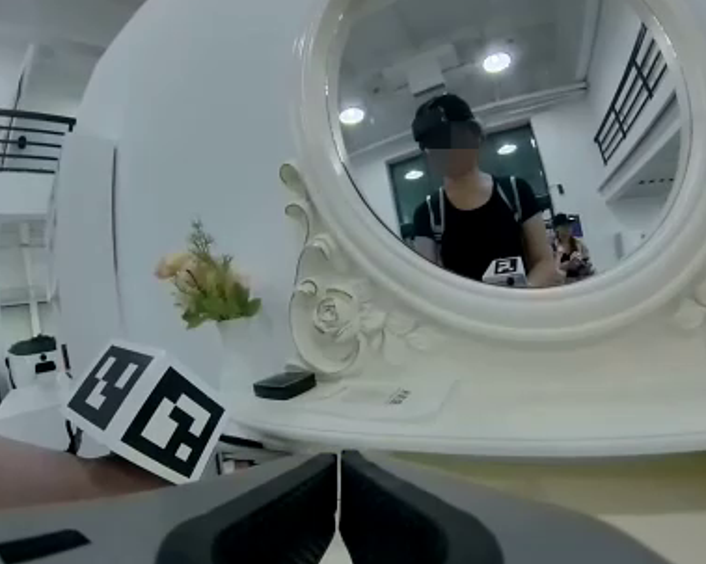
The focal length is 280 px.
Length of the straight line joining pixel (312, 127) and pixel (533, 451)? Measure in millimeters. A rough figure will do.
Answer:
distance from pixel (312, 127) to pixel (533, 451) is roughly 433 millimetres
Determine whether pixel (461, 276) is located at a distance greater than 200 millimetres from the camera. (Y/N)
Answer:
Y
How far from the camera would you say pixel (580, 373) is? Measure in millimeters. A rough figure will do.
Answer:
The camera is separated from pixel (580, 373) by 221 millimetres.
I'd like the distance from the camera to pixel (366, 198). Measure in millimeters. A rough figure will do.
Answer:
Pixel (366, 198) sits 352 millimetres from the camera.
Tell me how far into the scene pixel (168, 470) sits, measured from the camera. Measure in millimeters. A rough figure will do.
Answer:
From the viewpoint of this photo, pixel (168, 470) is 121 millimetres away.
